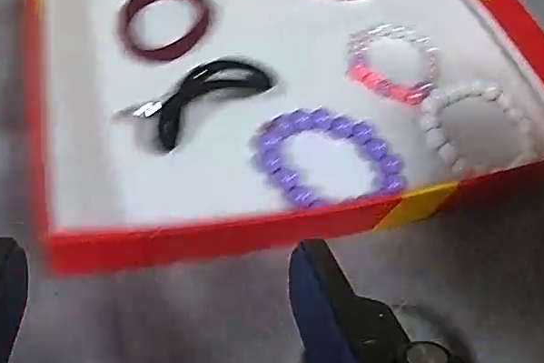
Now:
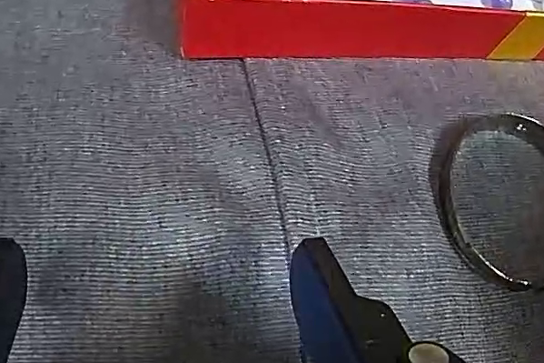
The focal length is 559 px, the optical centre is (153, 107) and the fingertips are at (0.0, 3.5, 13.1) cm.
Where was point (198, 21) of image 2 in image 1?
[64, 258]
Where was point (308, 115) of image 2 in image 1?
[174, 335]
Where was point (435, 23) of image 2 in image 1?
[308, 222]
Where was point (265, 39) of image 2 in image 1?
[131, 263]
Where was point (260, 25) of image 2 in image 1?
[125, 255]
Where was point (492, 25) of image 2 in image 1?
[372, 210]
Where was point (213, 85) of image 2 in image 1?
[83, 308]
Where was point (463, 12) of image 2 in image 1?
[336, 211]
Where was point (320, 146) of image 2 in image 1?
out of view
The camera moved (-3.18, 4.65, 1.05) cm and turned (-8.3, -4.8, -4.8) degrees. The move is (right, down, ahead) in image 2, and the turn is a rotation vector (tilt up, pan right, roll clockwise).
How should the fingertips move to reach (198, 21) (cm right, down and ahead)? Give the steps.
In image 1: (64, 258)
Lens distortion: small
With the camera's turn undone = (64, 258) rotated by (8.3, 4.8, 4.8) degrees = (105, 167)
Shift in y = 167 - 21 = 146 px
Pixels from centre = 167 - 107 = 60 px
Depth = (focal length × move down - pixels from centre × move ahead) / shift = (559 × 4.65 - 60 × 1.05) / 146 = (2599.35 - 63) / 146 = 2536.35 / 146 = 17.4 cm
Right of the camera = (x - centre x) × depth / focal length = (198 - 153) × 17.4 / 559 = 1.4 cm
Down from the camera = (y - centre y) × depth / focal length = (21 - 107) × 17.4 / 559 = -2.7 cm
From the fingertips = (right, down, depth) - fingertips = (1.4, -2.7, 17.4) - (0.0, 3.5, 13.1) = (1.4, -6.2, 4.3) cm
If I closed now, would that point be between the fingertips? no
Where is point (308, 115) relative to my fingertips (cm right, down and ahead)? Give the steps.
In image 1: (174, 335)
Lens distortion: too large to triangulate
Estimated depth ≈ 17.2 cm
Right of the camera = (x - centre x) × depth / focal length = (308 - 153) × 17.2 / 559 = 4.8 cm
Down from the camera = (y - centre y) × depth / focal length = (115 - 107) × 17.2 / 559 = 0.2 cm
From the fingertips = (right, down, depth) - fingertips = (4.8, 0.2, 17.2) - (0.0, 3.5, 13.1) = (4.8, -3.3, 4.1) cm
If I closed now, would that point be between the fingertips? no
